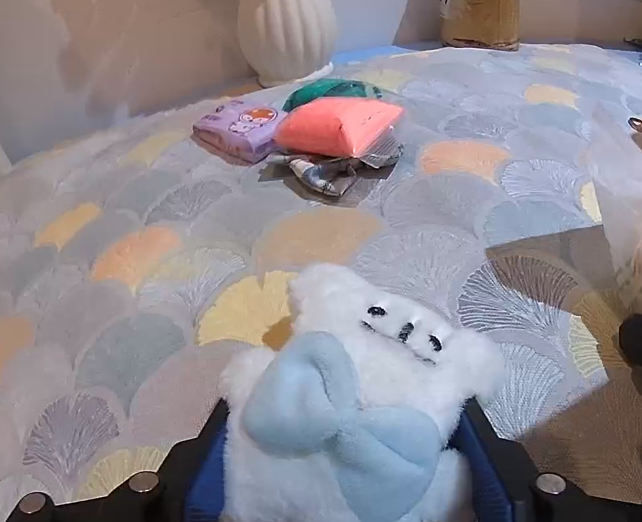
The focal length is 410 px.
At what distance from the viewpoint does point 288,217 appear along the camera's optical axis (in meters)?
0.204

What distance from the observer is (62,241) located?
23.1 cm

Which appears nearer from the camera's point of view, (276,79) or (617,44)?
(276,79)

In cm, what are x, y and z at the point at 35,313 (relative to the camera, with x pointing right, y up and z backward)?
(-16.3, -2.5, -18.6)

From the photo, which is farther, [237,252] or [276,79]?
[276,79]

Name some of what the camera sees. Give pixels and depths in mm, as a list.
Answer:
- coral pouch (340, 122): 195 mm
- bench (120, 267): 199 mm
- fluffy white plush toy (350, 438): 83 mm
- ribbed white vase (287, 24): 305 mm

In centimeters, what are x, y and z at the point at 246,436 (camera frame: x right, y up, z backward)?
(-1.9, -4.3, -9.2)

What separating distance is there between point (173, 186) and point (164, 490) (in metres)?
0.211

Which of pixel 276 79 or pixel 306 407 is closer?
pixel 306 407

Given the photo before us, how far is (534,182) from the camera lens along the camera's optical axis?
19.8cm

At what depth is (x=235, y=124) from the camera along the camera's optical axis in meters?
0.257

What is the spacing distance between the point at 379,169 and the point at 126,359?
0.163m

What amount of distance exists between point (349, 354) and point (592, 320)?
104 millimetres

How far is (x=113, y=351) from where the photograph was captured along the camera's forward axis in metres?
0.159

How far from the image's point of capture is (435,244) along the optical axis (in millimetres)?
174

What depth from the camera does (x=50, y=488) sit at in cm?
11.4

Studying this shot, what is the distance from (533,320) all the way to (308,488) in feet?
0.344

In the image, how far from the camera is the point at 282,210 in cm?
20.9
